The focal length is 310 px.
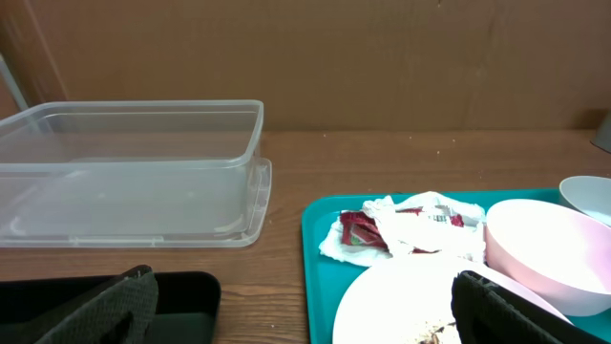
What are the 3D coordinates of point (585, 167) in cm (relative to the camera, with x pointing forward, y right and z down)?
(49.7, 45.3, -0.9)

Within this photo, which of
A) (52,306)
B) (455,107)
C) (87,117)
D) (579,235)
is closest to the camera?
(52,306)

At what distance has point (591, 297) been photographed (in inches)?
9.27

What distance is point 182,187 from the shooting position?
1.048 ft

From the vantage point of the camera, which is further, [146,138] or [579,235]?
[146,138]

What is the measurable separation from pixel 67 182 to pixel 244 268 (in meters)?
0.196

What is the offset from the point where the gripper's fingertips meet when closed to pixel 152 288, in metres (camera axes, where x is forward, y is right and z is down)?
(-0.002, -0.046, 0.001)

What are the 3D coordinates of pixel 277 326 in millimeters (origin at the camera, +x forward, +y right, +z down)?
(260, -25, 129)

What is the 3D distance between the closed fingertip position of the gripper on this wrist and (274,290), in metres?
0.212

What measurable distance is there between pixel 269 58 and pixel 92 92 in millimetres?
345

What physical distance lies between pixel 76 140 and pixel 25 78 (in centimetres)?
23.0

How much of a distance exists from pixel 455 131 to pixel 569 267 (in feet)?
1.191

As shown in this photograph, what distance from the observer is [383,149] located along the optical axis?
0.546m

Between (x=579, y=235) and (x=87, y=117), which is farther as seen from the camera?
(x=87, y=117)

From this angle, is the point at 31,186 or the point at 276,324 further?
the point at 31,186

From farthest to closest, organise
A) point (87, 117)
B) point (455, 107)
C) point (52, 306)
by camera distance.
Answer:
point (455, 107)
point (87, 117)
point (52, 306)

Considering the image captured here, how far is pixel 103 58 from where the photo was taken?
54.7cm

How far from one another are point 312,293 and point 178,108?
1.052ft

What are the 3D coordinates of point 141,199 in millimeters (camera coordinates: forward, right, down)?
(332, -177, 28)

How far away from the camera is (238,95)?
0.583 meters

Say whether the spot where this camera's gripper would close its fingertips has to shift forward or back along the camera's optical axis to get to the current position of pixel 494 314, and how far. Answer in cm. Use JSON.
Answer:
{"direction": "back", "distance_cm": 2.0}

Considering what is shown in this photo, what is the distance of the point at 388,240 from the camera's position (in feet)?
0.995

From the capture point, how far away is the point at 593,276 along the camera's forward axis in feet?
0.947

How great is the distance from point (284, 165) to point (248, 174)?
0.172 m

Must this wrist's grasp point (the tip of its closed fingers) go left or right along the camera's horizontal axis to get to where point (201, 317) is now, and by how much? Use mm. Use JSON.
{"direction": "left", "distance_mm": 89}

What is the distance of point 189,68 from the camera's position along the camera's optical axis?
556 mm

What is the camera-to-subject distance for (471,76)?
56.8 centimetres
